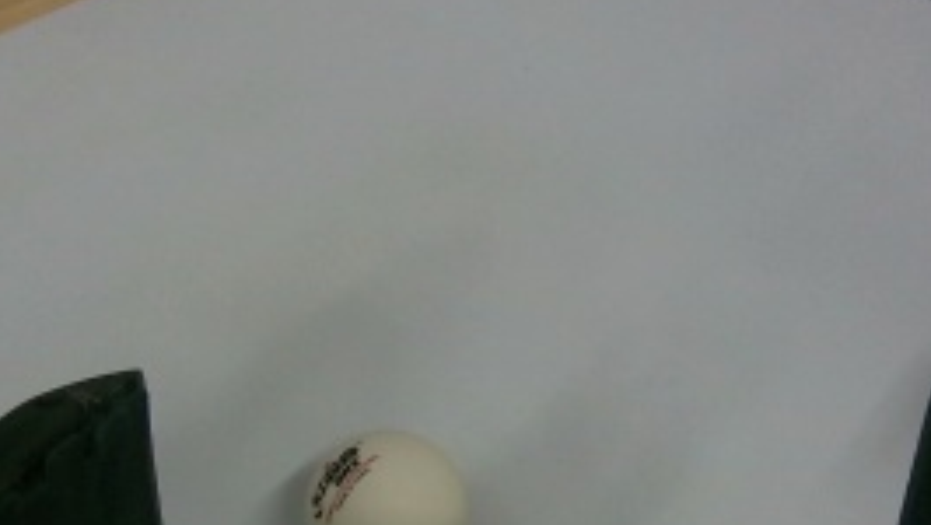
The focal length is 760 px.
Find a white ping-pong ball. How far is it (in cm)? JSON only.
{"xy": [386, 512], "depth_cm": 17.3}
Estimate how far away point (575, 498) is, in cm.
21.9
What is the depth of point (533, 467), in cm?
22.2
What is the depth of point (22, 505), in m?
0.065
